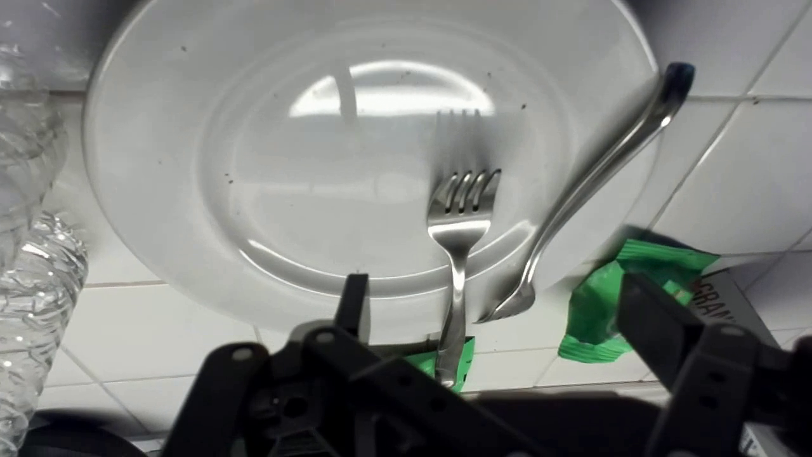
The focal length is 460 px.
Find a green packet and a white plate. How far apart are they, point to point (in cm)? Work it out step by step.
Green packet: pixel (672, 265), depth ≈ 27.6 cm
White plate: pixel (286, 113), depth ≈ 16.4 cm
Offset in the image plane ≈ 20.9 cm
Depth offset = 27.6 - 16.4 = 11.2 cm
Straight-line distance = √(offset in the image plane² + depth offset²) = √(20.9² + 11.2²) = 23.7 cm
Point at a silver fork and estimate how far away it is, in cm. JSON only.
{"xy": [460, 207], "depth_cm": 20.5}
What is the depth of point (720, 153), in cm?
21.6
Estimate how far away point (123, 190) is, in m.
0.17
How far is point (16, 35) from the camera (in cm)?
14.1
